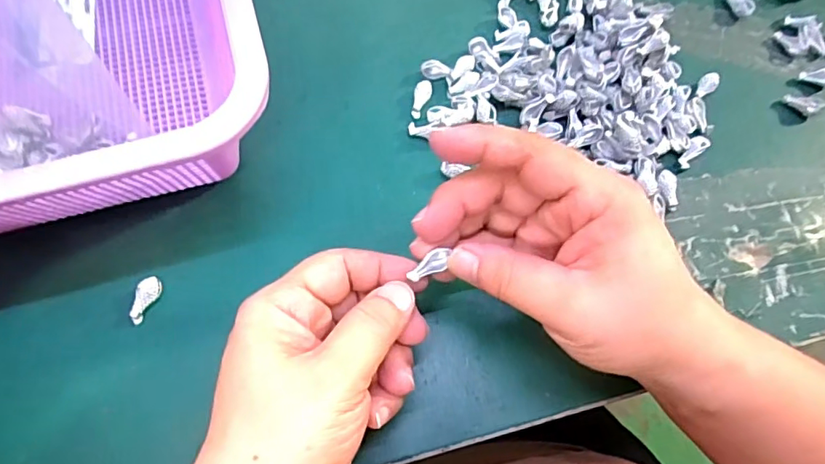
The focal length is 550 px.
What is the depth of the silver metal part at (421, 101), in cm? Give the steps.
Edge pixels: (423, 80), (418, 118)
Real span ≈ 2.2 cm
Span in the image = √((423 - 418)² + (118 - 80)²) = 38 px
Depth = focal length × real span / span in the image = 550 × 2.2 / 38 = 31.8 cm
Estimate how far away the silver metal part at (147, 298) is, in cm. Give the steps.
Edge pixels: (158, 278), (130, 318)
Real span ≈ 2.4 cm
Span in the image = √((158 - 130)² + (318 - 278)²) = 49 px
Depth = focal length × real span / span in the image = 550 × 2.4 / 49 = 26.9 cm
